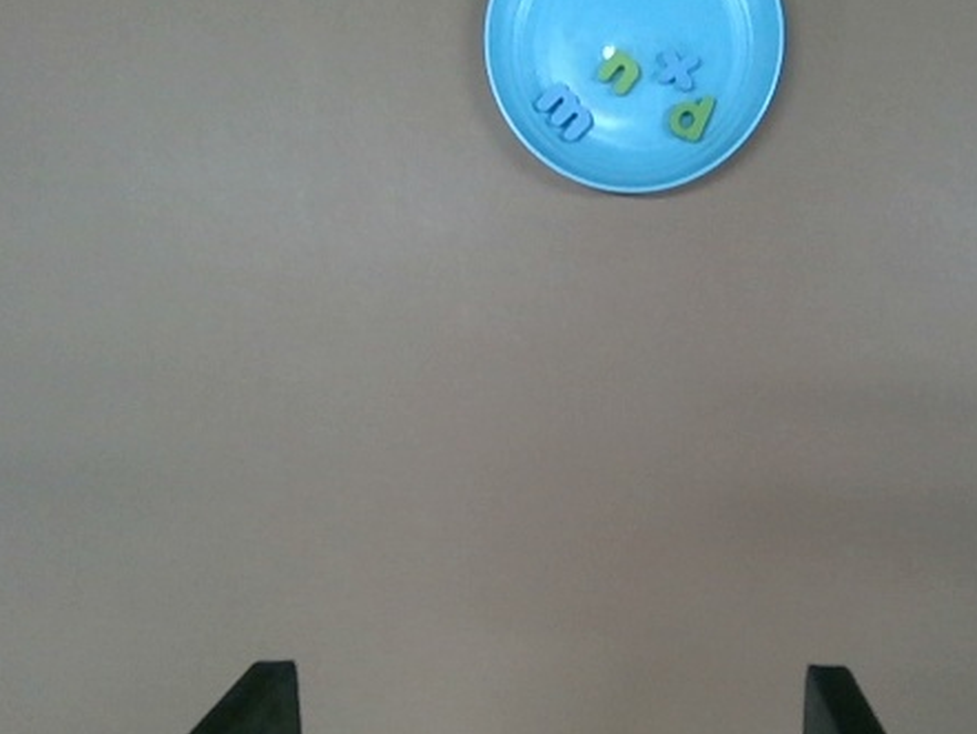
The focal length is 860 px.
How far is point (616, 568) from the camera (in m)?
0.646
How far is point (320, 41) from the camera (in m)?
0.599
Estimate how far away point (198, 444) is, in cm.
64.1
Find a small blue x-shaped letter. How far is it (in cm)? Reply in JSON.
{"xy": [679, 67], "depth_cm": 59.1}
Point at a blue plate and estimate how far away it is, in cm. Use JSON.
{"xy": [634, 18], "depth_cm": 58.7}
